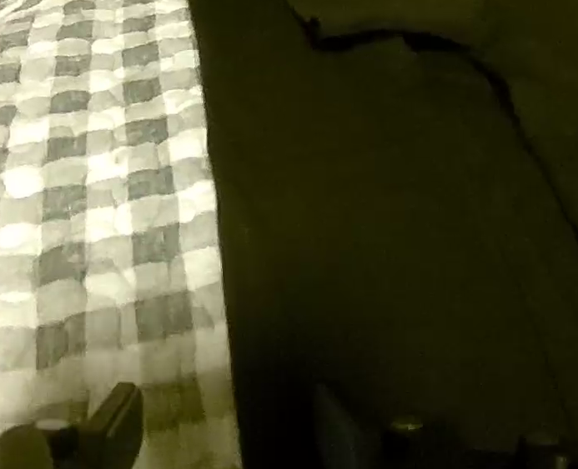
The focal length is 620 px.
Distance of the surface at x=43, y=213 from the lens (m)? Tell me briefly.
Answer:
I'd estimate 0.224 metres.
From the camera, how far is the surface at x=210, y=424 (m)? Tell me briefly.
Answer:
Roughly 0.171 metres.
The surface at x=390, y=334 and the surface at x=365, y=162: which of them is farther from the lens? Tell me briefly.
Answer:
The surface at x=365, y=162 is farther.
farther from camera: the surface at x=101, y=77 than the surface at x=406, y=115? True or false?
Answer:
True.
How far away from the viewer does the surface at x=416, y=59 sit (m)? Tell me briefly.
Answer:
0.269 metres from the camera.
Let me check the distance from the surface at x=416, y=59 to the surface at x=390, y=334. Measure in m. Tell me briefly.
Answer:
Just about 0.142 metres.
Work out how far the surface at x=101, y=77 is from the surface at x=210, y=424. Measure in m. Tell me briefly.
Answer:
It's about 0.185 metres.
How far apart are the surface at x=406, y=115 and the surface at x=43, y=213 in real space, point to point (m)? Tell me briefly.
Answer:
approx 0.146 metres
